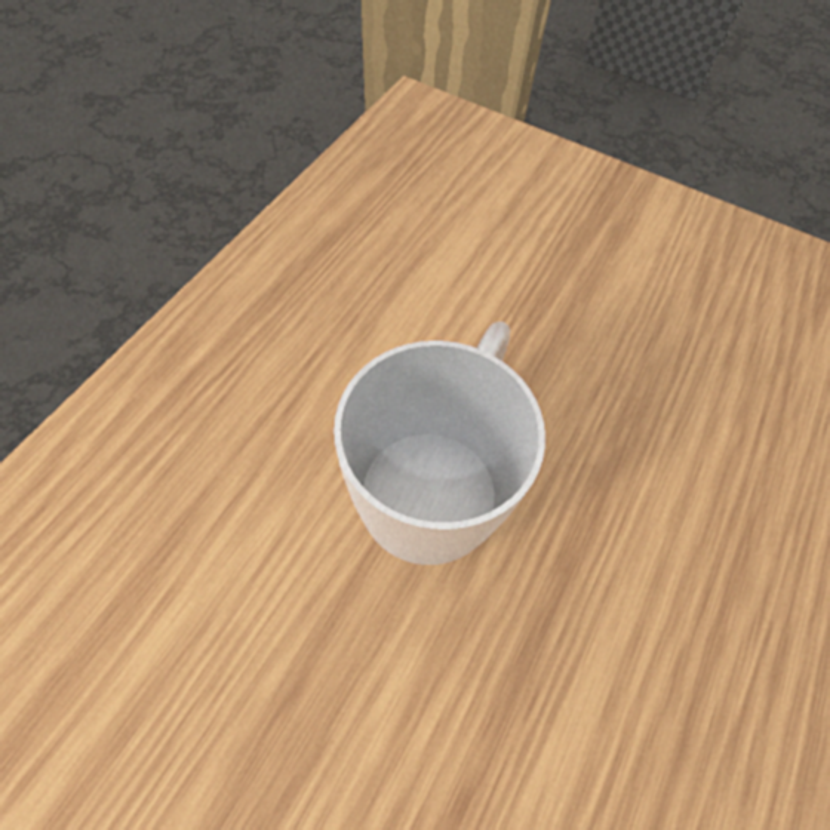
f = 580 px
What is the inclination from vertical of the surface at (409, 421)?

7°.

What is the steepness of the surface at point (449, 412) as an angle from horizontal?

84°.

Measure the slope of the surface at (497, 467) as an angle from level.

83°.

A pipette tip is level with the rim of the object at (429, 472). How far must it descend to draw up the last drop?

75 millimetres.

